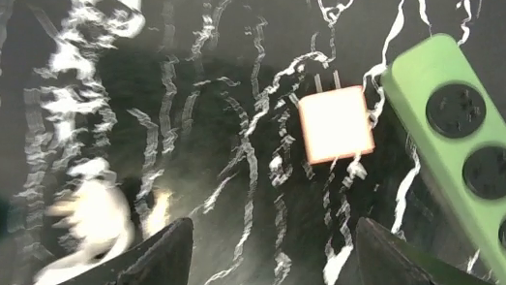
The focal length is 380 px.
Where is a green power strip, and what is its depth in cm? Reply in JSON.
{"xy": [477, 170], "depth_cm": 23.5}
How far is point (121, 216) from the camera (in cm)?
25.6
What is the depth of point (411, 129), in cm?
25.5
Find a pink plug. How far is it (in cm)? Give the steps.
Position in the image: (336, 123)
Edge pixels: (301, 123), (366, 109)
Apparent size = sqrt((366 - 301)^2 + (123 - 109)^2) = 66 px
Real size ≈ 4.3 cm
Distance = focal length * real size / apparent size = 380 * 4.3 / 66 = 24.8 cm
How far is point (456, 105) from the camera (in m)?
0.235
